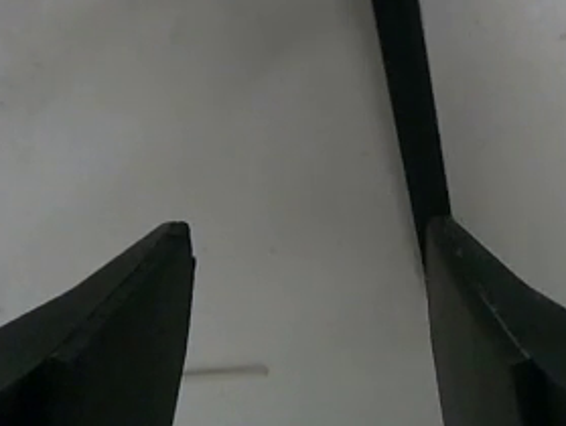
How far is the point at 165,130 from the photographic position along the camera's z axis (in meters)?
0.229

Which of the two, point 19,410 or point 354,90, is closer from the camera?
point 19,410

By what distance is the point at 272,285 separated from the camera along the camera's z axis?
0.851 ft

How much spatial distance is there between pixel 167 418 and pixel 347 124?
0.113 meters

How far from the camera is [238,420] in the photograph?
30.1 centimetres

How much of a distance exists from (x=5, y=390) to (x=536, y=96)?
0.169 m

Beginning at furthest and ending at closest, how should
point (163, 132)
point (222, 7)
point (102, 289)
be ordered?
1. point (163, 132)
2. point (222, 7)
3. point (102, 289)

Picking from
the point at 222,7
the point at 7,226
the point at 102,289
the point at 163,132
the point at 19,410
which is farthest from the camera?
the point at 7,226

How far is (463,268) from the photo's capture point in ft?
0.370

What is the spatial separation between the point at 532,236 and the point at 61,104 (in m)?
0.142

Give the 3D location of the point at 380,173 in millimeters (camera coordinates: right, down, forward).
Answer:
(28, -12, 229)

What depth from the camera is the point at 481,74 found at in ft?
0.679

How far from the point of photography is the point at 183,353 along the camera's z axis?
0.138 m

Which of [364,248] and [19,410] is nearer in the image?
[19,410]

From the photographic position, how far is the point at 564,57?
20.1cm

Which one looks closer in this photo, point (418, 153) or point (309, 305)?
point (418, 153)

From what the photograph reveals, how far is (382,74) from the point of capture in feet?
0.690

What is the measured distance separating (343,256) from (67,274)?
0.090 metres

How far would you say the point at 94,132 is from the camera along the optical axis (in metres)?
0.233

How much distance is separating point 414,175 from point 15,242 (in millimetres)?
128

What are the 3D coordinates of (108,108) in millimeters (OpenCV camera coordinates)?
(-49, -30, 227)

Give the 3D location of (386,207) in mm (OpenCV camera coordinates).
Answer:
(31, -2, 237)

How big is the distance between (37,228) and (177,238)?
0.135 metres
